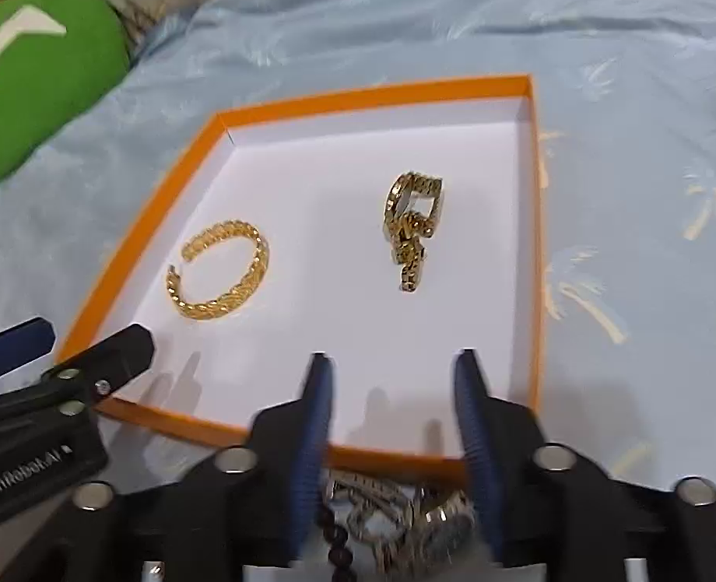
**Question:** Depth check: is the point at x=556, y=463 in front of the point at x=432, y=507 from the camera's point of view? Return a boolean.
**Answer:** true

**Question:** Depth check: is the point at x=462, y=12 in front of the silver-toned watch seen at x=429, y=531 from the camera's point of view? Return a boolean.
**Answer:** false

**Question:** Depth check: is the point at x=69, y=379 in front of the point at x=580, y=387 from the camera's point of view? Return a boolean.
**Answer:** true

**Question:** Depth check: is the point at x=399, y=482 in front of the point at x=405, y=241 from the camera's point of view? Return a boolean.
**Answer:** true

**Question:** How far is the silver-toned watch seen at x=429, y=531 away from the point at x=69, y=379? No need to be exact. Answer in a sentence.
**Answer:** The real-world distance between the silver-toned watch seen at x=429, y=531 and the point at x=69, y=379 is approximately 0.12 m.

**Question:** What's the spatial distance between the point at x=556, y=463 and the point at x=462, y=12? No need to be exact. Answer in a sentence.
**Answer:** The point at x=556, y=463 and the point at x=462, y=12 are 0.37 m apart.

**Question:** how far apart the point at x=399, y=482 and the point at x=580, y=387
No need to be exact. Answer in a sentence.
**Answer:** The actual distance between the point at x=399, y=482 and the point at x=580, y=387 is close to 0.07 m.

